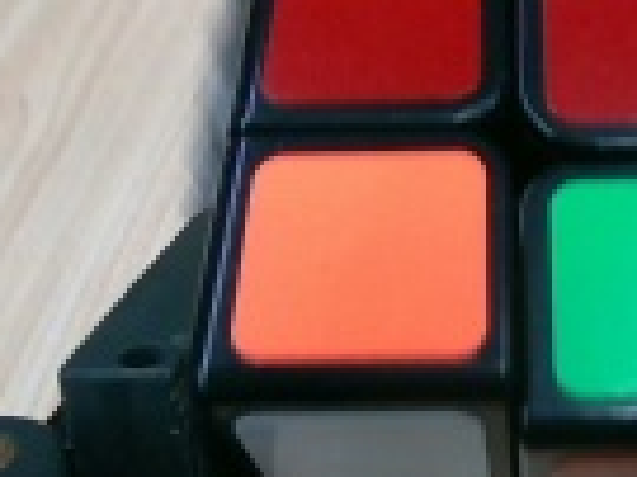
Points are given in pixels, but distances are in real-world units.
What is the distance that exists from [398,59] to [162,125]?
0.22 metres

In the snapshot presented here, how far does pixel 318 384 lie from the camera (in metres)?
0.07

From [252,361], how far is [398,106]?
2.2 centimetres

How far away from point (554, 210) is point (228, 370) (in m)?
0.03

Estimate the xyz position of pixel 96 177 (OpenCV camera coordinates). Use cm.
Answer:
(-5.5, -1.6, 28.7)

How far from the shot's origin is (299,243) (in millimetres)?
73

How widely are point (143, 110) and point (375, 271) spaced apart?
0.23m

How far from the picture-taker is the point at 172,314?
3.28 inches

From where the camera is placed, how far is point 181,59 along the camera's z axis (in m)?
0.30

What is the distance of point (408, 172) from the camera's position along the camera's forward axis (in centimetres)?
7.4

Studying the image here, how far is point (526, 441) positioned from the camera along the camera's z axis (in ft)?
0.22

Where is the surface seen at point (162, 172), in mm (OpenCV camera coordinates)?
(-38, -17, 279)

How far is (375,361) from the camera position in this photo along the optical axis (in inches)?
2.64

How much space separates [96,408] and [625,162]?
0.04m

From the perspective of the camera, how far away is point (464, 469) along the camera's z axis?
0.07 meters

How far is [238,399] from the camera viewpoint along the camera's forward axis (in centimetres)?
6.9

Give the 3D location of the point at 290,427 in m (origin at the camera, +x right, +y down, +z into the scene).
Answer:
(-0.002, 0.013, 0.071)
